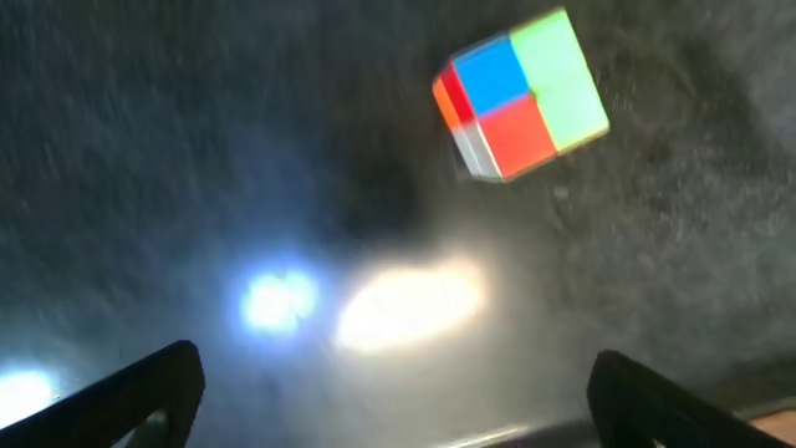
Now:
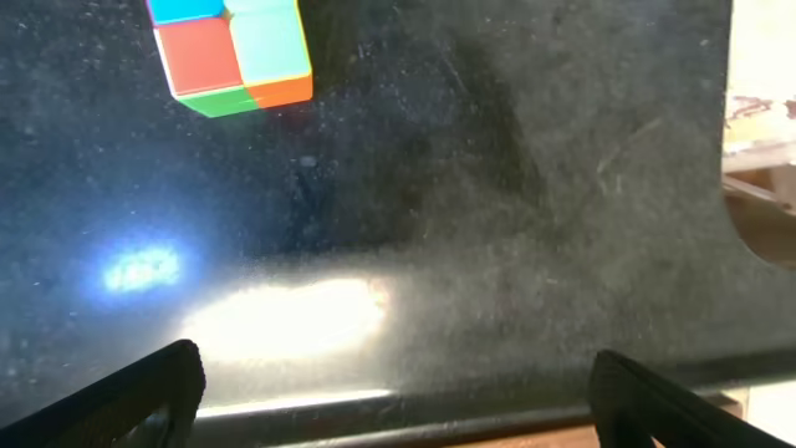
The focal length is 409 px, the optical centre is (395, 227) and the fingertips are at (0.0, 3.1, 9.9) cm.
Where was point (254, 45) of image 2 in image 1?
[560, 113]
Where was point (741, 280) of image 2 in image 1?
out of view
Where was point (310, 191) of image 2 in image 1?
[568, 218]
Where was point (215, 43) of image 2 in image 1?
[527, 119]
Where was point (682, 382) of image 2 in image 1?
out of view
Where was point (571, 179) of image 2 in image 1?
out of view
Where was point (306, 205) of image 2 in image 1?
[566, 232]
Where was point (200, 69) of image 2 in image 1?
[517, 146]
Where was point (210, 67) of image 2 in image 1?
[525, 142]
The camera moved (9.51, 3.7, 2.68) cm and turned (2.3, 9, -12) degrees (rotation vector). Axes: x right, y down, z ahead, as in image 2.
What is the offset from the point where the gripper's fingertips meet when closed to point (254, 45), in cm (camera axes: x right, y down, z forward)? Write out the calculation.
Match in image 1: (560, 113)
Lens distortion: small
With the camera's turn undone = (560, 113) rotated by (-2.3, -9, 12) degrees = (505, 164)
Shift in x = 505 - 254 = 251 px
Pixels from centre = 505 - 395 = 110 px
Depth = (focal length * move right - pixels from centre * move ahead) / shift = (409 * 9.51 - 110 * 2.68) / 251 = (3889.59 - 294.8) / 251 = 3594.79 / 251 = 14.3 cm
Right of the camera = (x - centre x) * depth / focal length = (254 - 395) * 14.3 / 409 = -4.9 cm
Down from the camera = (y - centre y) * depth / focal length = (45 - 227) * 14.3 / 409 = -6.4 cm
From the fingertips = (right, down, depth) - fingertips = (-4.9, -6.4, 14.3) - (0.0, 3.1, 9.9) = (-4.9, -9.5, 4.4) cm
Between the fingers? no
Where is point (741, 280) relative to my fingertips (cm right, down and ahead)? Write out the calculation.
Match in image 1: out of view, so can't triangulate
Depth by eye ~ 24.4 cm
Right of the camera ~ 20.9 cm
Down from the camera ~ 3.2 cm
From the fingertips = (right, down, depth) - fingertips = (20.9, 3.2, 24.4) - (0.0, 3.1, 9.9) = (20.9, 0.1, 14.5) cm
Between the fingers? no
